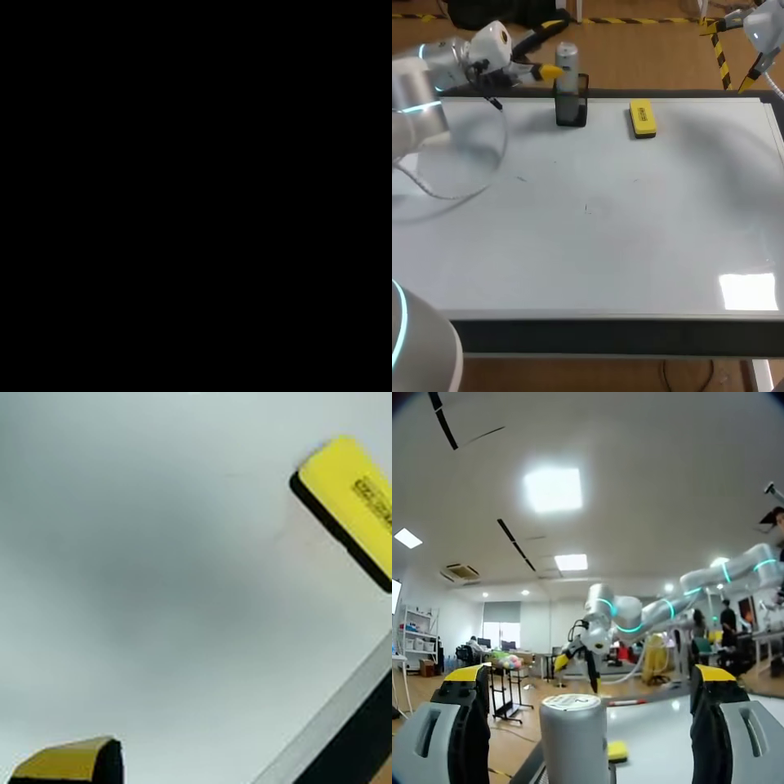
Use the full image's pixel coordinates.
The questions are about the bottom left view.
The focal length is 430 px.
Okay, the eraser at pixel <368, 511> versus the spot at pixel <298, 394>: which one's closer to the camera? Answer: the eraser at pixel <368, 511>
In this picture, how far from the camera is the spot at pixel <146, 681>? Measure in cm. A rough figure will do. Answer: around 23 centimeters
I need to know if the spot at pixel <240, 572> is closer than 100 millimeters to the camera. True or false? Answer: false
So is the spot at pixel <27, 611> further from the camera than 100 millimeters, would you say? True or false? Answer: true
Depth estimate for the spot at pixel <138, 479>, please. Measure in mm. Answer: around 257 millimeters
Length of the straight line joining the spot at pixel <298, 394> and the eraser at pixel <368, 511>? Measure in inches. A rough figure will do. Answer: around 5 inches
